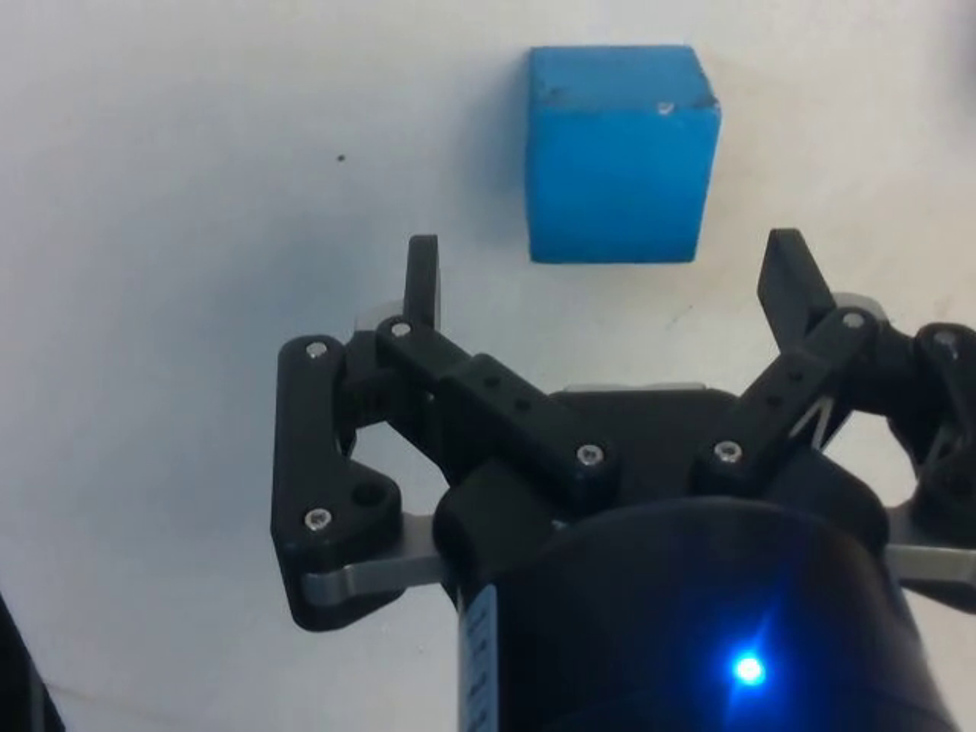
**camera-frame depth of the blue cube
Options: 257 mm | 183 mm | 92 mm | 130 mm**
257 mm

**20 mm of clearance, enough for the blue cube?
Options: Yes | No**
No

